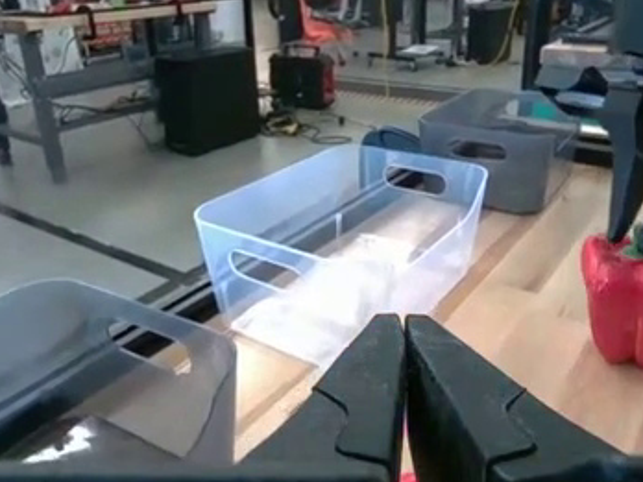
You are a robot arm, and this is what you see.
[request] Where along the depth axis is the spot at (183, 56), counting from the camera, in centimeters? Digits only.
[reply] 365.0
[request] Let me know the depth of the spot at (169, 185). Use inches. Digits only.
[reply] 130.4
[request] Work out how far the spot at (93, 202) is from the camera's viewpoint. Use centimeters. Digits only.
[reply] 314.6
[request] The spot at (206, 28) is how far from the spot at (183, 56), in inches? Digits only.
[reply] 13.6
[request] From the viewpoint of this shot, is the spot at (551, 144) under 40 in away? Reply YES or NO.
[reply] YES.
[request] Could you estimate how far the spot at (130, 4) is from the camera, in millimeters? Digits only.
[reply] 3531
